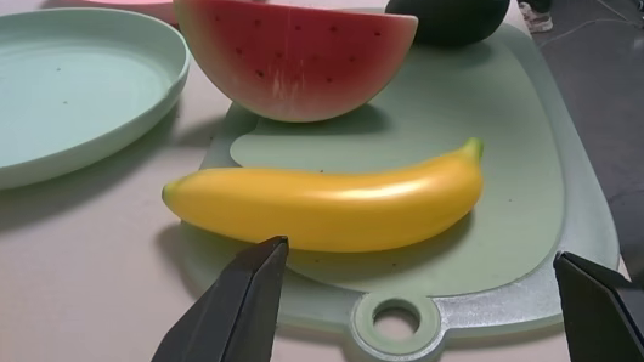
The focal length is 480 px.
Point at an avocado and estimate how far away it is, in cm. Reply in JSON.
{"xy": [458, 0], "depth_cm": 32.5}
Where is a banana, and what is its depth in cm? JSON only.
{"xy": [334, 213], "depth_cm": 19.3}
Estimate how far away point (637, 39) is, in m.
2.038
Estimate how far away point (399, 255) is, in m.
0.210
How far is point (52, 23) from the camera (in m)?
0.344
